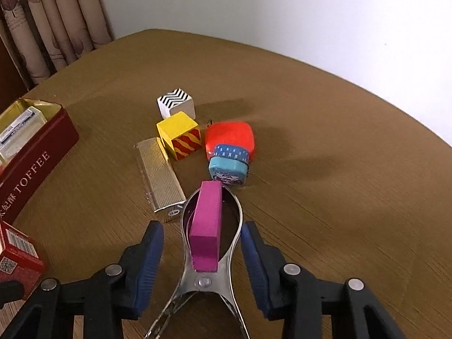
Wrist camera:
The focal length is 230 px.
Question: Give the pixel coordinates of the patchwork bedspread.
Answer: not in frame

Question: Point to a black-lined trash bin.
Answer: not in the image

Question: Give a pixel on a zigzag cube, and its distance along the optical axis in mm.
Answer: x=175, y=102, 233 mm

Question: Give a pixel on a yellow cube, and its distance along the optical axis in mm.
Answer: x=179, y=135, 202 mm

